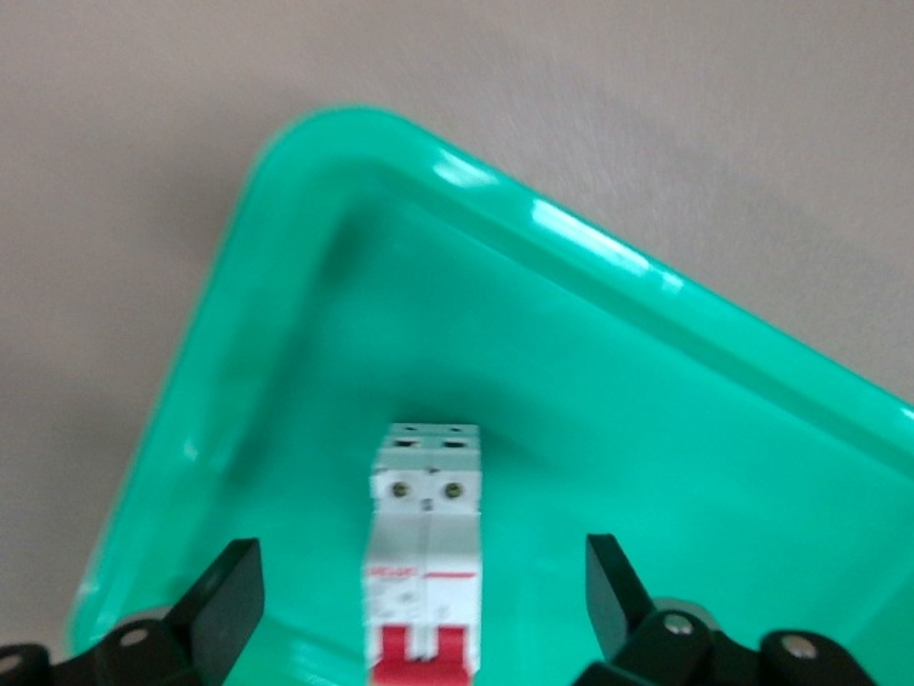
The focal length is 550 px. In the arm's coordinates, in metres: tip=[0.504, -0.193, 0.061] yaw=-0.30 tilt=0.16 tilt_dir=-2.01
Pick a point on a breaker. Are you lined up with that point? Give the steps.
Breaker: pixel (424, 570)
Spot straight below the gripper: (426, 529)
Error right in the image ≈ 0.000 m
Error up in the image ≈ -0.008 m
Image right, in the arm's axes = (cos(yaw), sin(yaw)) = (cos(-0.30), sin(-0.30)) = (0.955, -0.296)
Image up, in the arm's axes = (-sin(yaw), cos(yaw)) = (0.296, 0.955)
Move = error right × image right + error up × image up = 0.000 × (0.955, -0.296) + (-0.008) × (0.296, 0.955) = (-0.002, -0.008) m
Goal = tip + move = (0.504, -0.193) + (-0.002, -0.008) = (0.502, -0.201) m
Length of the move = √((-0.002)² + (-0.008)²) = 0.008 m
Lined up (within 0.02 m)? 0.008 < 0.02, so yes
